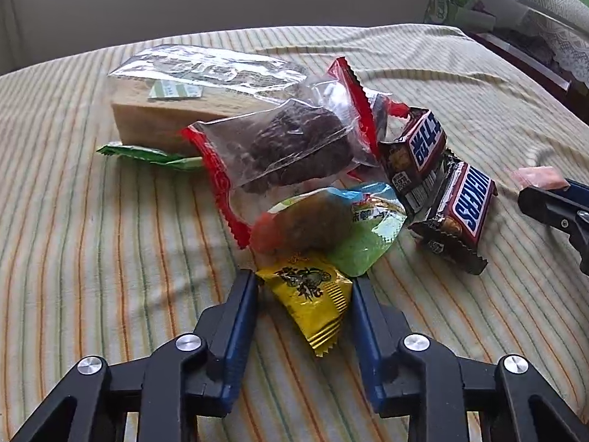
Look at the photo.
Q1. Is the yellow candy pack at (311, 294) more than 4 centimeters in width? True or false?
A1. false

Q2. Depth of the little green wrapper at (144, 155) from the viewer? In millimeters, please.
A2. 148

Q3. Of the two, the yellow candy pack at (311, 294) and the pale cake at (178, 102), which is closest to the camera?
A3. yellow candy pack

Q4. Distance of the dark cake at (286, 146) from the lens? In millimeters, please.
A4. 128

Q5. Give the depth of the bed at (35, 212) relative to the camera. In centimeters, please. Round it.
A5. 13

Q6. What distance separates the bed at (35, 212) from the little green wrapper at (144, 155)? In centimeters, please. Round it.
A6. 7

